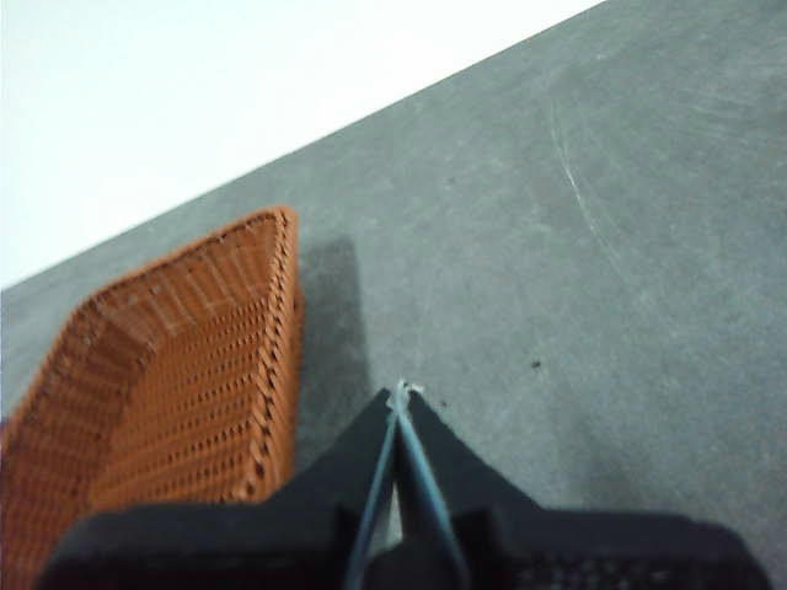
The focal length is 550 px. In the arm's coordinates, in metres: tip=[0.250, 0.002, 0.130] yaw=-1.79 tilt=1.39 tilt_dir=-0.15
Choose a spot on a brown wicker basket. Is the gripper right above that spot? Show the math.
Brown wicker basket: pixel (172, 381)
Where the gripper would land: below the image
Error right in the image ~ -0.215 m
Error up in the image ~ 0.200 m
Image right, in the arm's axes = (cos(yaw), sin(yaw)) = (cos(-1.79), sin(-1.79)) = (-0.217, -0.976)
Image up, in the arm's axes = (-sin(yaw), cos(yaw)) = (0.976, -0.217)
Move = error right * image right + error up * image up = -0.215 * (-0.217, -0.976) + 0.200 * (0.976, -0.217) = (0.242, 0.166) m
New position = tip + move = (0.250, 0.002) + (0.242, 0.166) = (0.492, 0.168) m
Distance to move = sqrt(0.242**2 + 0.166**2) = 0.293 m
Lined up (within 0.02 m)? 0.293 >= 0.02, so no
